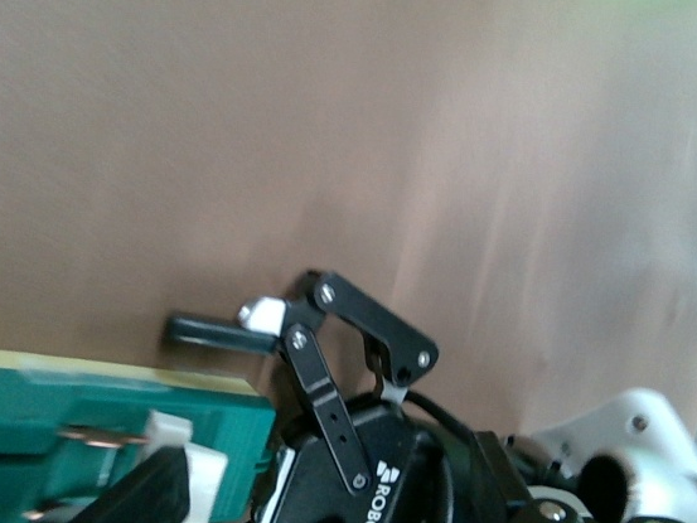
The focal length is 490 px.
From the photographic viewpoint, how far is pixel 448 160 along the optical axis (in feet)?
0.821

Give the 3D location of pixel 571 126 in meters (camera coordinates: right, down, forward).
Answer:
(0.142, -0.086, 0.306)

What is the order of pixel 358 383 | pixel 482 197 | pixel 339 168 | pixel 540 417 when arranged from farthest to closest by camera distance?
1. pixel 540 417
2. pixel 482 197
3. pixel 358 383
4. pixel 339 168

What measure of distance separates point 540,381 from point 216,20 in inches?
11.78

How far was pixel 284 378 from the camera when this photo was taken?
8.47 inches

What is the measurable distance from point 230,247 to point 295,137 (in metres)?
0.052

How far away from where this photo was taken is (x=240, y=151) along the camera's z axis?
0.613 ft

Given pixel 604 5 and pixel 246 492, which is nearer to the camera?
pixel 246 492

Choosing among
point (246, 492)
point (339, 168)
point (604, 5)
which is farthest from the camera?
point (604, 5)

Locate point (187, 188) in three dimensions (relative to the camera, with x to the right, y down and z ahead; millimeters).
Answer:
(-58, -26, 178)

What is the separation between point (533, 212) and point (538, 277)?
0.148 ft

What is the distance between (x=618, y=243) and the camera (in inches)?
14.48

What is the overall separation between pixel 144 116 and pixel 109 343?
0.079 meters

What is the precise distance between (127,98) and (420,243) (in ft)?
0.483

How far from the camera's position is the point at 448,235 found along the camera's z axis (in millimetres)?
260

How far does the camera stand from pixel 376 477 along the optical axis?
0.184 metres

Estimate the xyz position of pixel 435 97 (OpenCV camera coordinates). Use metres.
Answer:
(0.043, -0.080, 0.237)

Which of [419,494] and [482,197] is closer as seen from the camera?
[419,494]

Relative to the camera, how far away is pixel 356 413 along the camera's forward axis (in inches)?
7.32

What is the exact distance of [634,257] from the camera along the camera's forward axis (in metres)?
0.387

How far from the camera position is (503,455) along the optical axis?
0.129 m

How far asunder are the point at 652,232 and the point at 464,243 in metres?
0.229
